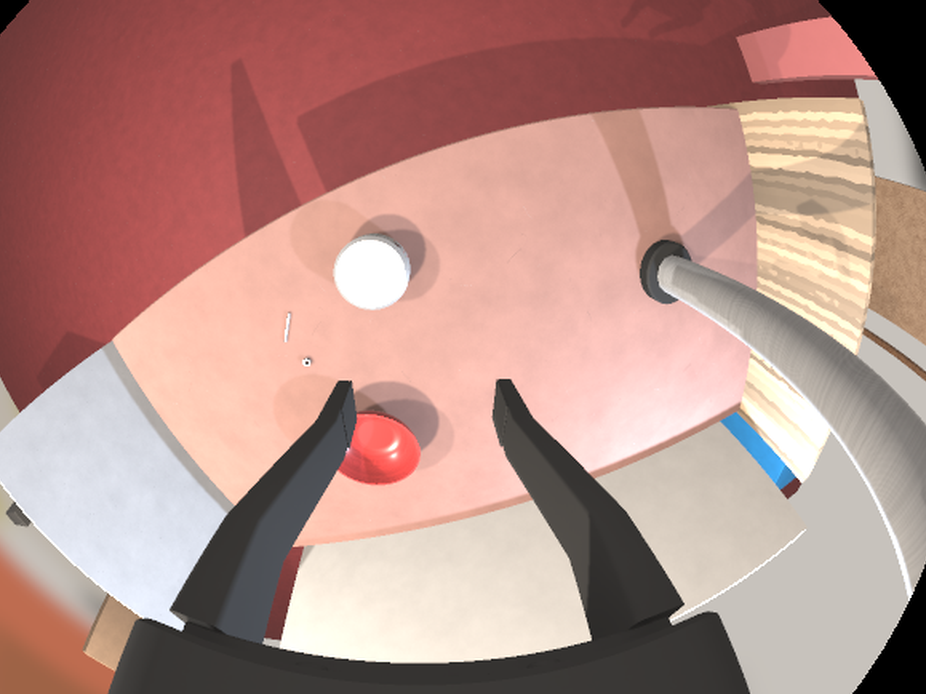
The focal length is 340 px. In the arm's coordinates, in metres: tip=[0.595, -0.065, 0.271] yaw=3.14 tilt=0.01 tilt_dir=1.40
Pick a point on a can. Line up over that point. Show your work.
Can: at (371, 271)
Going straight down, the gripper lands at: (423, 265)
Offset right in the picture ≈ -0.056 m
Offset up in the picture ≈ 0.003 m
Picture right, in the arm's axes = (cos(yaw), sin(yaw)) = (cos(3.14), sin(3.14)) = (-1.000, 0.002)
Picture up, in the arm's axes = (-sin(yaw), cos(yaw)) = (-0.002, -1.000)
Move = offset right * picture right + offset up * picture up = -0.056 * (-1.000, 0.002) + 0.003 * (-0.002, -1.000) = (0.056, -0.003) m
New position = tip + move = (0.595, -0.065) + (0.056, -0.003) = (0.651, -0.068) m
Length of the move = sqrt(0.056^2 + (-0.003)^2) = 0.056 m
Lined up before moving (within 0.02 m)? 0.056 >= 0.02, so no
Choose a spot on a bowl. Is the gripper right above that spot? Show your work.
Bowl: at (381, 450)
Going straight down, the gripper lands at: (423, 265)
Offset right in the picture ≈ -0.071 m
Offset up in the picture ≈ -0.280 m
Picture right, in the arm's axes = (cos(yaw), sin(yaw)) = (cos(3.14), sin(3.14)) = (-1.000, 0.002)
Picture up, in the arm's axes = (-sin(yaw), cos(yaw)) = (-0.002, -1.000)
Move = offset right * picture right + offset up * picture up = -0.071 * (-1.000, 0.002) + (-0.280) * (-0.002, -1.000) = (0.072, 0.280) m
New position = tip + move = (0.595, -0.065) + (0.072, 0.280) = (0.667, 0.215) m
Length of the move = sqrt(0.072^2 + 0.280^2) = 0.289 m
Lined up (within 0.02 m)? 0.289 >= 0.02, so no
